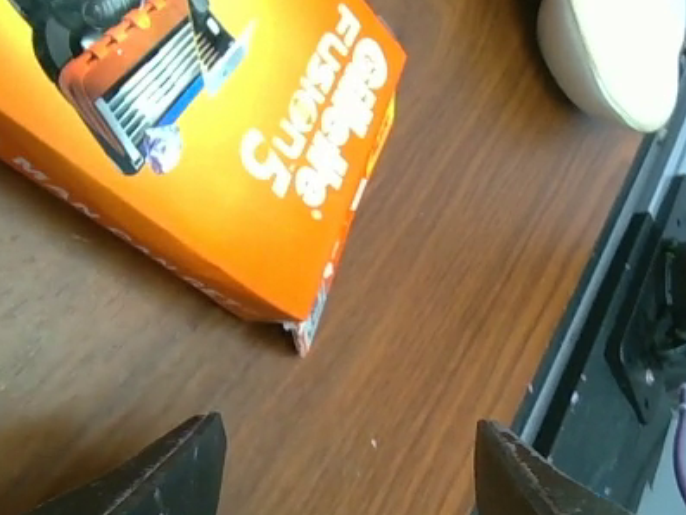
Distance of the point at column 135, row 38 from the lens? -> 15.5 centimeters
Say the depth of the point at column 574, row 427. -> 35.2 centimeters
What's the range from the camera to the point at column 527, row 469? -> 10.6 centimeters
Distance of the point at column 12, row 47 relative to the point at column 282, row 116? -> 6.8 centimeters
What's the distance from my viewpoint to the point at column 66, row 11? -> 14.5 centimeters
